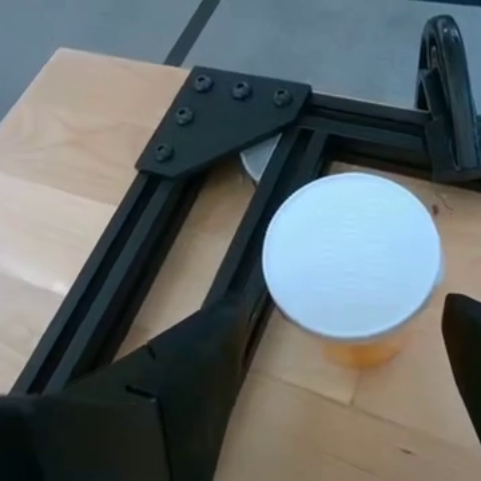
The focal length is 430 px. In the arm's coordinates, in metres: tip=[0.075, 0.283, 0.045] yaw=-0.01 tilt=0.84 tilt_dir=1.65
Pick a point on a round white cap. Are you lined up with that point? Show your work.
Round white cap: pixel (352, 257)
Where the gripper would land if lowered vertically: (344, 319)
Offset right in the image ≈ 0.002 m
Offset up in the image ≈ 0.014 m
Image right, in the arm's axes = (cos(yaw), sin(yaw)) = (cos(-0.01), sin(-0.01)) = (1.000, -0.010)
Image up, in the arm's axes = (-sin(yaw), cos(yaw)) = (0.010, 1.000)
Move = offset right × image right + offset up × image up = 0.002 × (1.000, -0.010) + 0.014 × (0.010, 1.000) = (0.002, 0.014) m
Goal = tip + move = (0.075, 0.283) + (0.002, 0.014) = (0.077, 0.297) m
Length of the move = √(0.002² + 0.014²) = 0.014 m
Lined up (within 0.02 m)? 0.014 < 0.02, so yes
